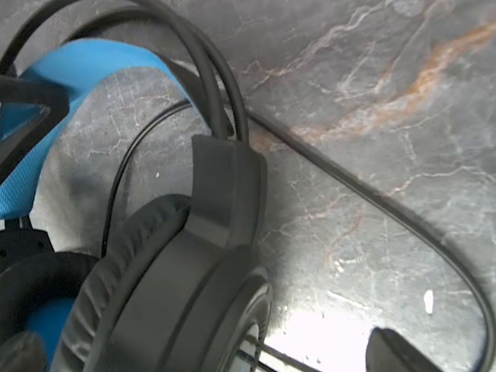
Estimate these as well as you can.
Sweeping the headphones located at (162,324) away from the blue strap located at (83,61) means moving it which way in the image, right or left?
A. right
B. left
A
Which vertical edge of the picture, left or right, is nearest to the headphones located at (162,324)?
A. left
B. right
A
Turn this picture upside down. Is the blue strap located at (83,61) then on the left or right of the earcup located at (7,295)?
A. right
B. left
B
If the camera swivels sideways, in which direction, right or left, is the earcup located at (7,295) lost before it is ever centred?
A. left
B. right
B
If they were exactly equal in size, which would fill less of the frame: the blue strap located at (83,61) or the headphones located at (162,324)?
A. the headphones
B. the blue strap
B
